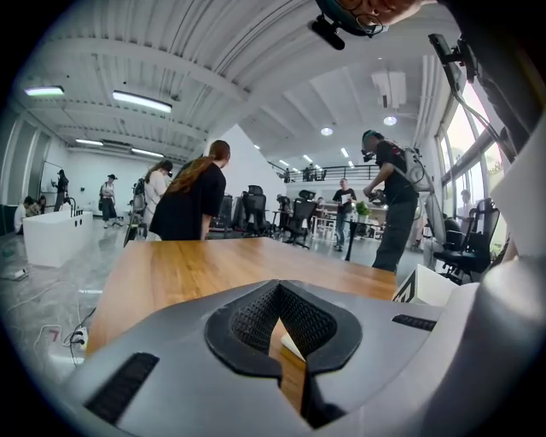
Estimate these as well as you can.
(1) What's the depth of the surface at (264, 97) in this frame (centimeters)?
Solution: 152.2
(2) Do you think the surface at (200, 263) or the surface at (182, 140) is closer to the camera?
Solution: surface at (200, 263)
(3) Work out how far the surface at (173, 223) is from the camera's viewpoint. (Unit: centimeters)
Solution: 75.7
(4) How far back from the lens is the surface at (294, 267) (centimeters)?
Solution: 56.0
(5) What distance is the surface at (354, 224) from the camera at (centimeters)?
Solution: 160.2
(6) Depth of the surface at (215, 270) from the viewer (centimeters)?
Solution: 41.7
